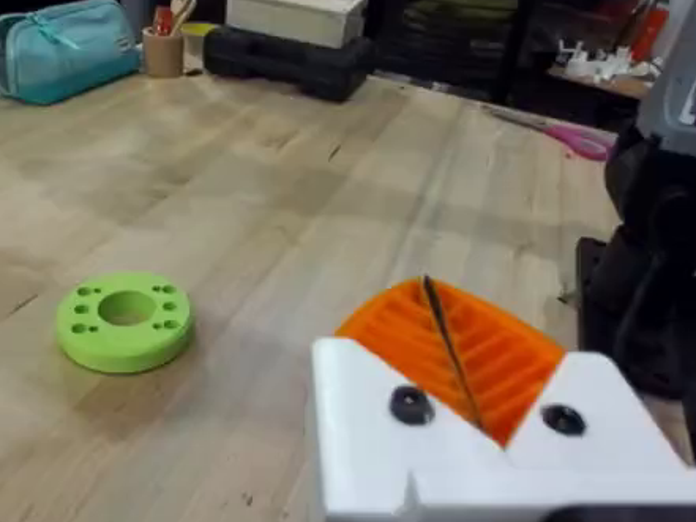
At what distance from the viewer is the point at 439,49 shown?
6.029 feet

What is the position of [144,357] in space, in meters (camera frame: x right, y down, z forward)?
(-0.129, 0.061, 0.352)

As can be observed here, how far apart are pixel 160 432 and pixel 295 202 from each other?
306mm

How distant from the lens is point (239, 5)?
879 millimetres

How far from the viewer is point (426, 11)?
1.783 meters

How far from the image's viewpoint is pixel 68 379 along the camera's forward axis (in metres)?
0.343

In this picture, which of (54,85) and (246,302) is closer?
(246,302)

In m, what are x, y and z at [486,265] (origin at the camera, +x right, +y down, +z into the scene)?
(0.125, 0.004, 0.539)

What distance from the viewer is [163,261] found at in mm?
462

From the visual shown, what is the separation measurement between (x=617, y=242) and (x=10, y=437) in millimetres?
451

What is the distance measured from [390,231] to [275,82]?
43.1 centimetres

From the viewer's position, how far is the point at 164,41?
80.2 cm

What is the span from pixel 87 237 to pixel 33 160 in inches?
6.34

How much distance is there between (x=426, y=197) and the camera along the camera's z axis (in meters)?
0.633

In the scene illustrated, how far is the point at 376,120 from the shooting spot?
0.809 metres

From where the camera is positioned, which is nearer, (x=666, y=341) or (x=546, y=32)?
(x=666, y=341)

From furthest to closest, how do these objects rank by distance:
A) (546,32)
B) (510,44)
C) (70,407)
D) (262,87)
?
1. (546,32)
2. (510,44)
3. (262,87)
4. (70,407)

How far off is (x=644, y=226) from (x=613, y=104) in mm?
1735

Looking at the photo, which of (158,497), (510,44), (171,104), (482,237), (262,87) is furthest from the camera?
(510,44)

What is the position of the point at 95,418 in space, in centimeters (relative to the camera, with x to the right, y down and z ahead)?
(-14.9, 9.3, 32.5)

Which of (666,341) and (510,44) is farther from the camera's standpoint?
(510,44)

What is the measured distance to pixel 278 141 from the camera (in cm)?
70.3

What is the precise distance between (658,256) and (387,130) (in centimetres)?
42.1
